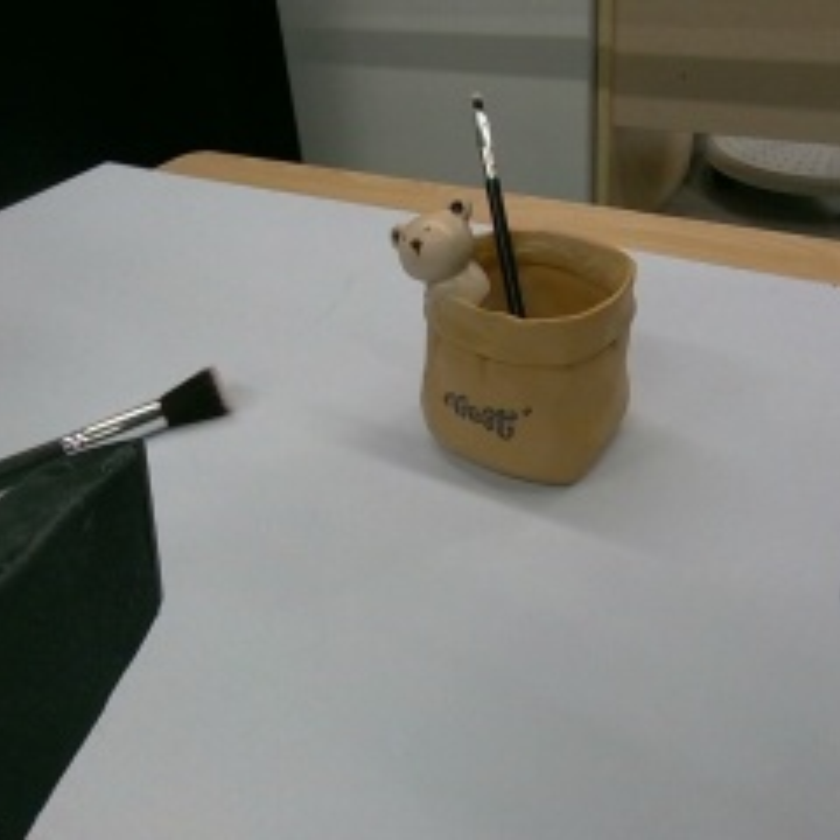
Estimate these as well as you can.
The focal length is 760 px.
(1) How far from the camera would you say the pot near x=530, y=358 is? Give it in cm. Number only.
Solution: 26.2
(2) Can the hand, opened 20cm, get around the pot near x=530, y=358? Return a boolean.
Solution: true
